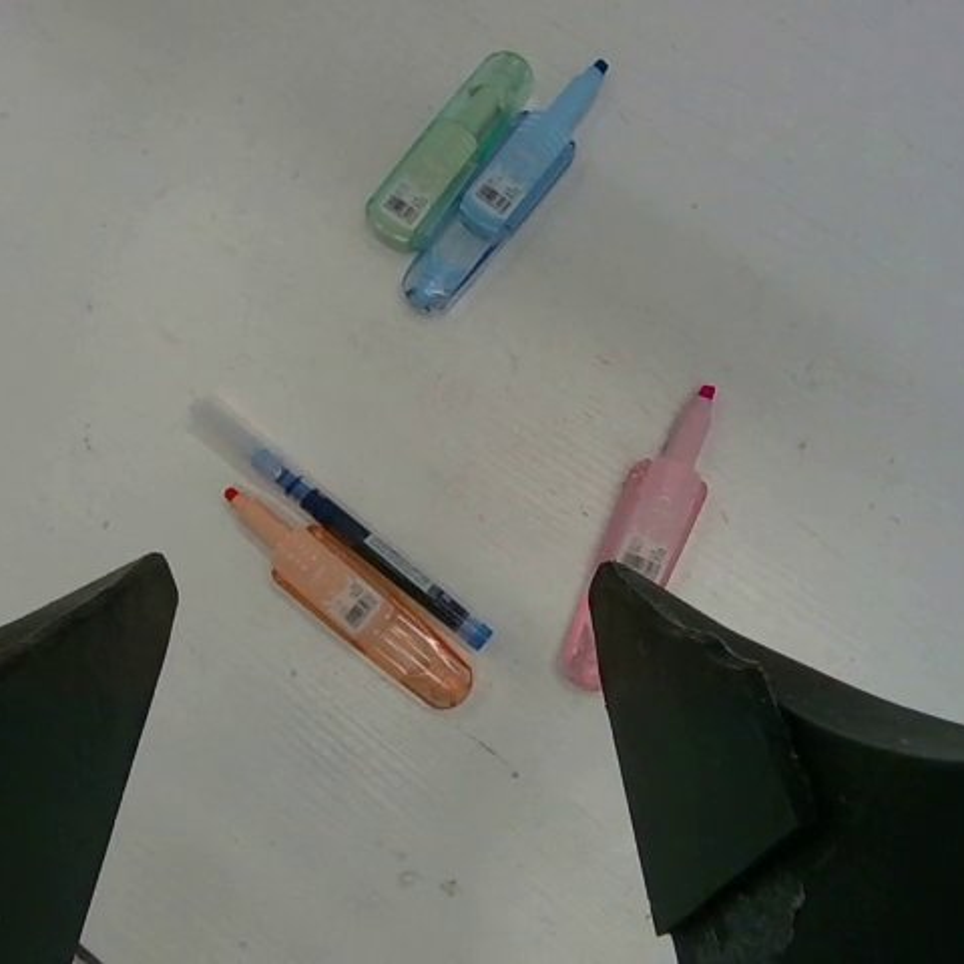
Input: In the real world, how wide is the stubby translucent blue plastic marker at (539, 149)? Answer in a sentence.
Output: A gripper closing on the stubby translucent blue plastic marker at (539, 149) needs an opening of about 2.4 cm.
Input: How long does the stubby translucent blue plastic marker at (539, 149) measure from end to end? Answer in a sentence.
Output: The physical length of the stubby translucent blue plastic marker at (539, 149) comes to roughly 11.8 cm.
Input: Compute the norm of the vector from the pink marker at (663, 491) to the stubby translucent blue plastic marker at (539, 149). Answer in a sentence.
Output: The vector from the pink marker at (663, 491) to the stubby translucent blue plastic marker at (539, 149) has a length of 13.3 cm.
